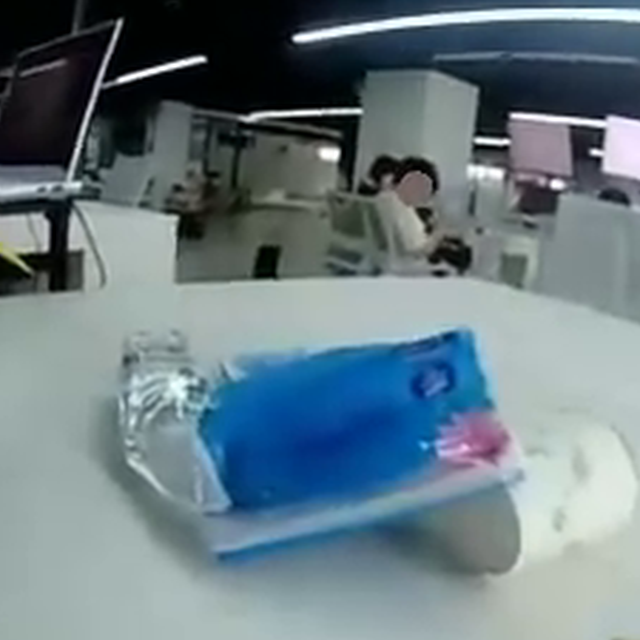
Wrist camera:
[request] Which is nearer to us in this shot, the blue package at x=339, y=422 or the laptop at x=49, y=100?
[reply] The blue package
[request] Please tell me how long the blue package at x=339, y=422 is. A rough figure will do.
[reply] 125 mm
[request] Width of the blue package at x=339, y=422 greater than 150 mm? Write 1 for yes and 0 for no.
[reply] 0
